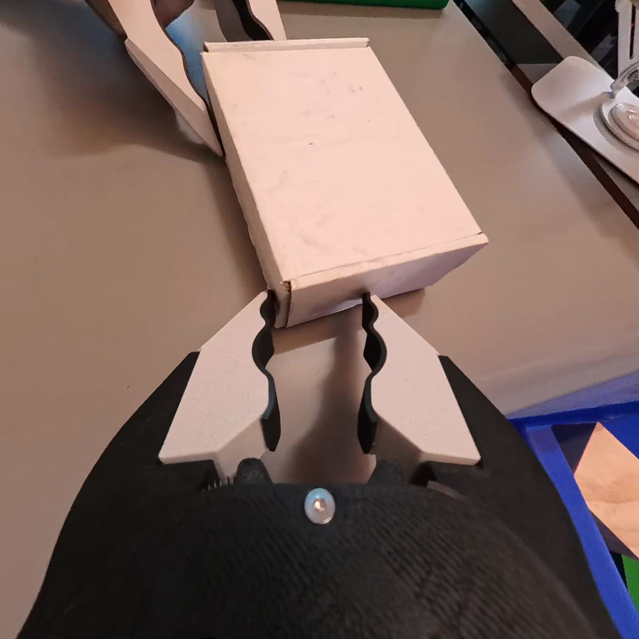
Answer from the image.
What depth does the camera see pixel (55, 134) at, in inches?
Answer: Maybe 6.7 inches.
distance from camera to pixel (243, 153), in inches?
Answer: Somewhere near 5.1 inches.
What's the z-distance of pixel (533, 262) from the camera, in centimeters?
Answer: Maybe 21.6 centimeters.
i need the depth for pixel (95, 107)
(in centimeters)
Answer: Roughly 18.3 centimeters.
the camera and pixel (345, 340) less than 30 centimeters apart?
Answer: Yes
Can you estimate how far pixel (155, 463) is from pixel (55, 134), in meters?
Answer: The distance is about 0.228 meters.
